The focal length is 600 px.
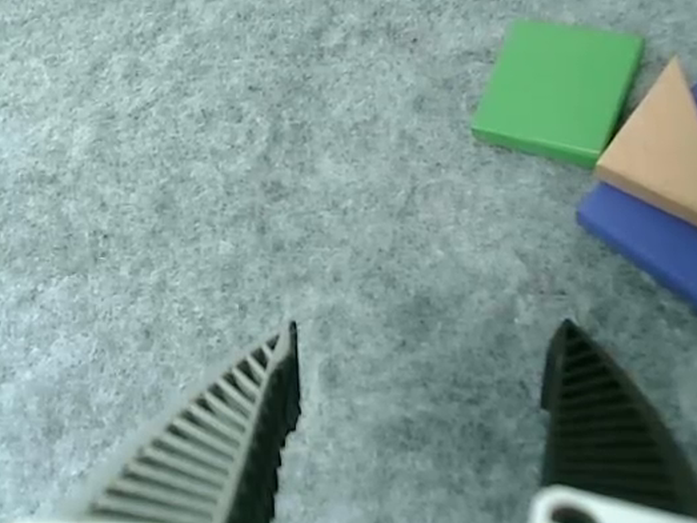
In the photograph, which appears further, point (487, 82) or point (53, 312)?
point (53, 312)

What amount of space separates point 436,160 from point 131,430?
0.387 ft

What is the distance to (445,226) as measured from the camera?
166 mm

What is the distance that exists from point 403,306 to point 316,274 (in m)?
0.03

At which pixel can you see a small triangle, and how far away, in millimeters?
[669,155], 140 millimeters

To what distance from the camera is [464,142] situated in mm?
172

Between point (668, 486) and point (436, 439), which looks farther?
point (436, 439)

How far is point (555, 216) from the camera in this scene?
15.7 cm

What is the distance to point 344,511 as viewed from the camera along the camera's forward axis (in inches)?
5.94

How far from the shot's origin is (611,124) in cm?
15.4

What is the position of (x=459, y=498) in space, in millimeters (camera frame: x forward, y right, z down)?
(144, 26, 56)

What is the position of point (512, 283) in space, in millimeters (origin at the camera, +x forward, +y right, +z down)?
(155, 42, 6)

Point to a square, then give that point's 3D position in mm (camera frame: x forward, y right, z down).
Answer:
(559, 90), at (161, 57, -46)

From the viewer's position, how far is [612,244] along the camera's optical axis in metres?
0.15

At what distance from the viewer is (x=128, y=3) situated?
23.5cm

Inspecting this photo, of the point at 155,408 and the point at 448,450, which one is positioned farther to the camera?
the point at 155,408

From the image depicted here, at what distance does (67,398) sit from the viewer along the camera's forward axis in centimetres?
18.8

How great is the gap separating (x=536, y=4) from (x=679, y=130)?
6.5 cm

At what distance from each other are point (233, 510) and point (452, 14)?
16.3 centimetres
